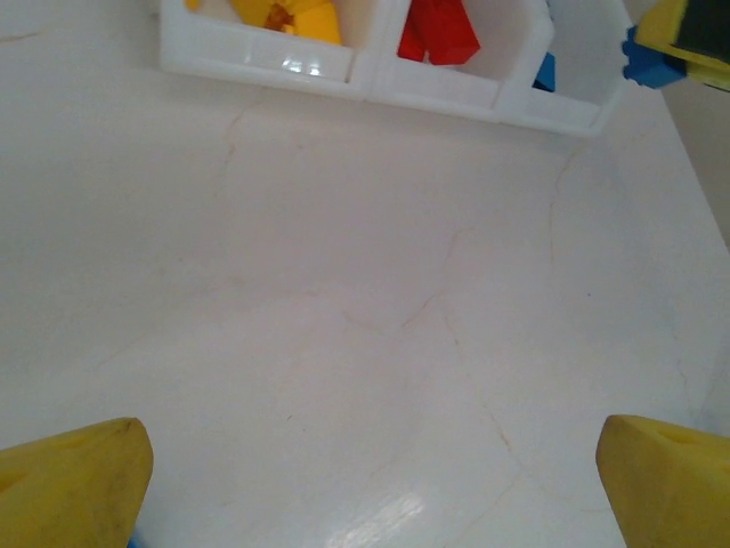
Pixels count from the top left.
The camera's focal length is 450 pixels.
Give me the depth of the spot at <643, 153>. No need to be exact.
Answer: 0.49 meters.
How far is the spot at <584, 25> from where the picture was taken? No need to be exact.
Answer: 0.39 meters.
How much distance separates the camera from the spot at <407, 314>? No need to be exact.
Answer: 0.29 meters.
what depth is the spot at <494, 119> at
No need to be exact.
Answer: 0.34 meters.
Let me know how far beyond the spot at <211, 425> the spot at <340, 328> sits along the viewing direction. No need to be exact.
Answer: 0.05 meters.
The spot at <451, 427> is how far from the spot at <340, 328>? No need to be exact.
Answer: 0.10 meters.
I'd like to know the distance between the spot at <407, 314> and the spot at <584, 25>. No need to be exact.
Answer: 0.32 meters.
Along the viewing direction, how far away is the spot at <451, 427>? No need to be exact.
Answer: 0.29 meters.
